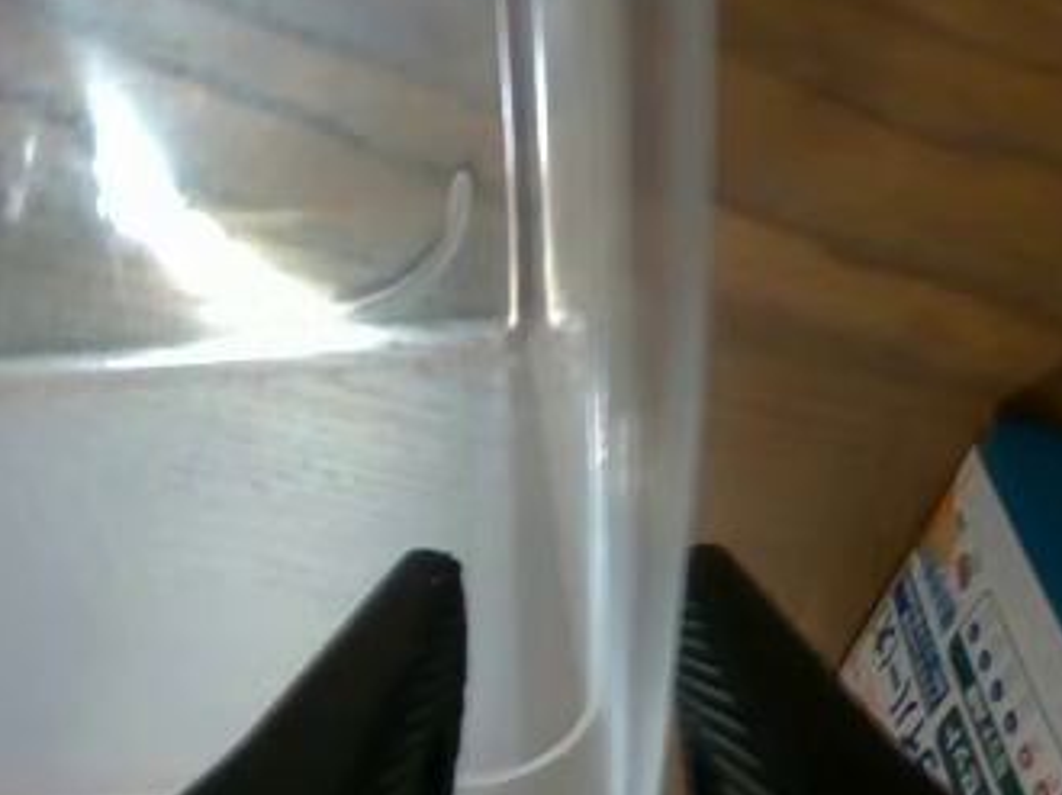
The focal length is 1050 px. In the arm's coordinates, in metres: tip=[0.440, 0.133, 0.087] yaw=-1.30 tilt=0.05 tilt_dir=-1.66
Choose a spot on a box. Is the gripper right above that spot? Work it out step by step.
Box: at (1034, 667)
Spot straight below the gripper: (526, 205)
Gap right in the image ≈ 0.080 m
Gap up in the image ≈ -0.060 m
Image right, in the arm's axes = (cos(yaw), sin(yaw)) = (cos(-1.30), sin(-1.30)) = (0.267, -0.964)
Image up, in the arm's axes = (-sin(yaw), cos(yaw)) = (0.964, 0.267)
Move = gap right × image right + gap up × image up = 0.080 × (0.267, -0.964) + (-0.060) × (0.964, 0.267) = (-0.036, -0.093) m
New position = tip + move = (0.440, 0.133) + (-0.036, -0.093) = (0.404, 0.040) m
Distance to move = √((-0.036)² + (-0.093)²) = 0.100 m
Lined up (within 0.02 m)? 0.100 ≥ 0.02, so no
